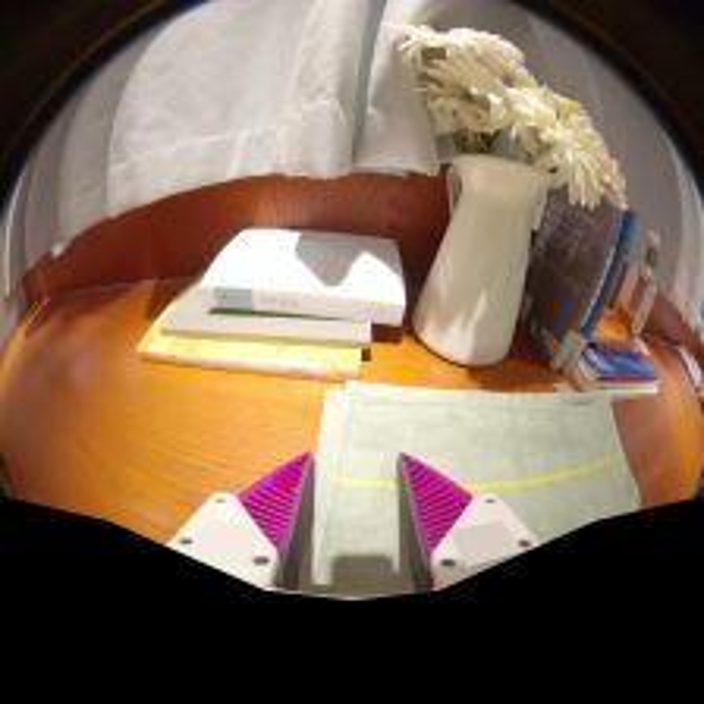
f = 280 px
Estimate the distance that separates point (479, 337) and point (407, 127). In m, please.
approx 0.213 metres

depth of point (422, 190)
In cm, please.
Its depth is about 32.0 centimetres.

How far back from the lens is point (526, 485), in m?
It's about 0.174 metres away.

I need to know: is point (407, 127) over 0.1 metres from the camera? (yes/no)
yes

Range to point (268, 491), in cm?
The camera is 10.7 centimetres from point (268, 491).

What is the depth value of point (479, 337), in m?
I'd estimate 0.261 metres.

